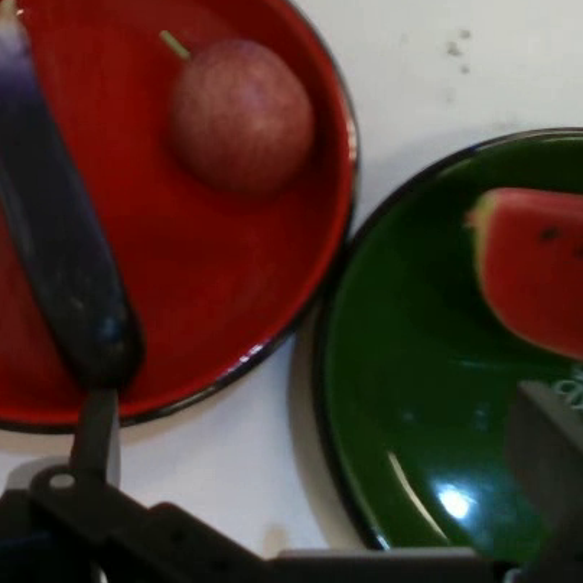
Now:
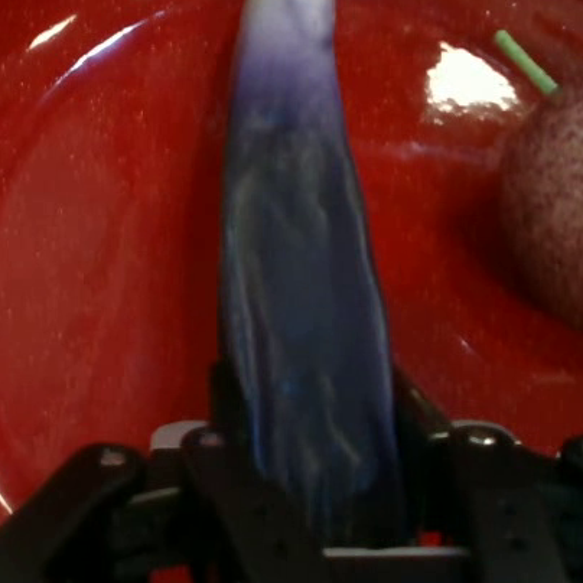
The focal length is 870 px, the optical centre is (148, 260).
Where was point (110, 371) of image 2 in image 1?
out of view
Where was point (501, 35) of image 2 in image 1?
[162, 32]
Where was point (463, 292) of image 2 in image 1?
[164, 178]
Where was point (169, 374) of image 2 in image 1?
[0, 228]
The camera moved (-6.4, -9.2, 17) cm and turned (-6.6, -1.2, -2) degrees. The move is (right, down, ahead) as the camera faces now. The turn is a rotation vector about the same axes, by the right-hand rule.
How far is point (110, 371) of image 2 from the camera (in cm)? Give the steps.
Match in image 1: out of view, so can't triangulate
Depth by eye: about 22.6 cm
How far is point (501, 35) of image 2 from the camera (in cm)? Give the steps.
Match in image 1: (162, 32)
Lens distortion: small
Without the rotation = (162, 32) rotated by (6.6, 1.2, 2) degrees = (191, -78)
Shift in x = 191 - 501 = -310 px
Pixels from centre = 191 - 148 = 43 px
Depth = (focal length * move right - pixels from centre * move ahead) / shift = (870 * (-6.4) - 43 * 17) / (-310) = (-5568 - 731) / (-310) = -6299 / (-310) = 20.3 cm
